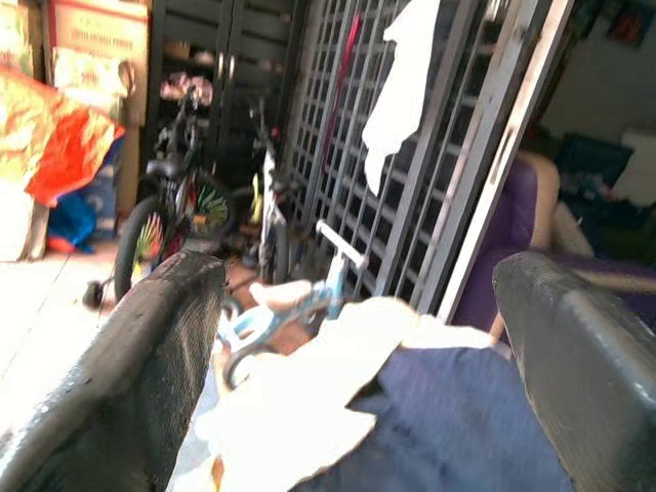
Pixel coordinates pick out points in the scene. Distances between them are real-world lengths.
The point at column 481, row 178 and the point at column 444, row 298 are 373 millimetres apart.
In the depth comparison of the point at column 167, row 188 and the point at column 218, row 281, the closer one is the point at column 218, row 281.
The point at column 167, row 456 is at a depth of 73 millimetres.
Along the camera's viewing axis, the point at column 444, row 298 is 1266 millimetres out.
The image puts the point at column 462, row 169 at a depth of 1184 millimetres.
